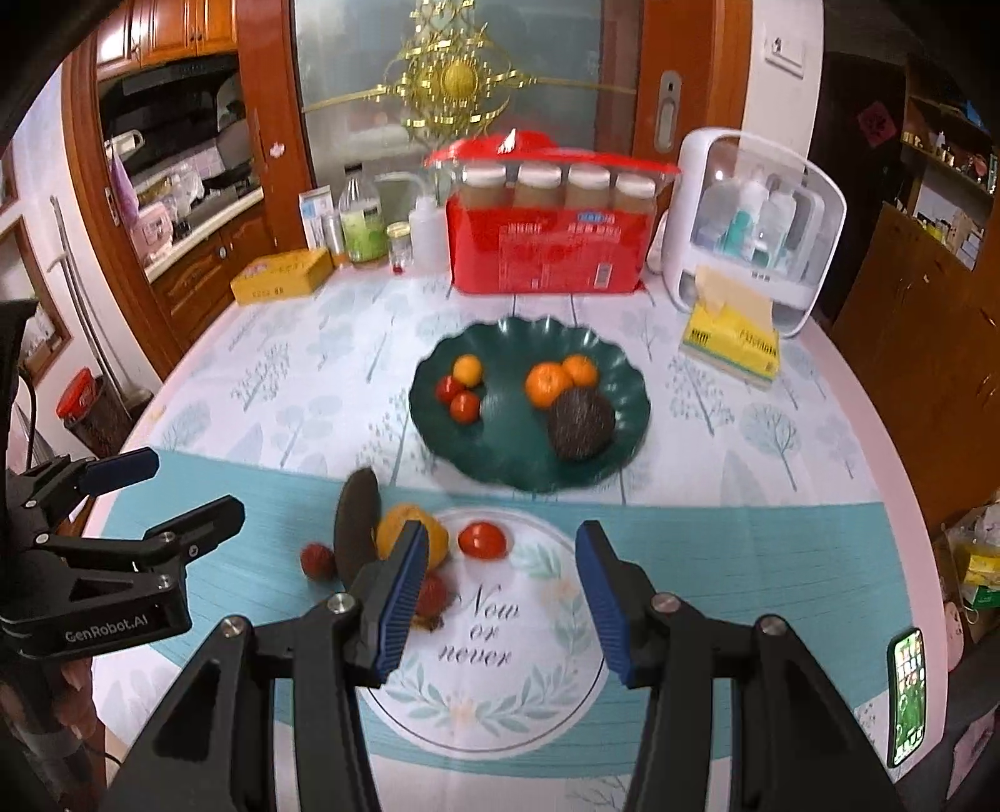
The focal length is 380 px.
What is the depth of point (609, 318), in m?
0.50
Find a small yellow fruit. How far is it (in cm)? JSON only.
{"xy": [439, 539], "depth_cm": 26.6}
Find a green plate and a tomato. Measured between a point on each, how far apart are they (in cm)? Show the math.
Green plate: at (505, 449), depth ≈ 35.5 cm
Tomato: at (480, 539), depth ≈ 27.7 cm
Gap across the image ≈ 6.7 cm
Depth gap = 35.5 - 27.7 = 7.8 cm
Straight-line distance = √(gap across the image² + depth gap²) = √(6.7² + 7.8²) = 10.3 cm
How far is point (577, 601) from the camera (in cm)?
26.8
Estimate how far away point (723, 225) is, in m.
0.45
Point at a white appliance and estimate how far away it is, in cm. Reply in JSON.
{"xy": [755, 212], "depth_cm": 42.5}
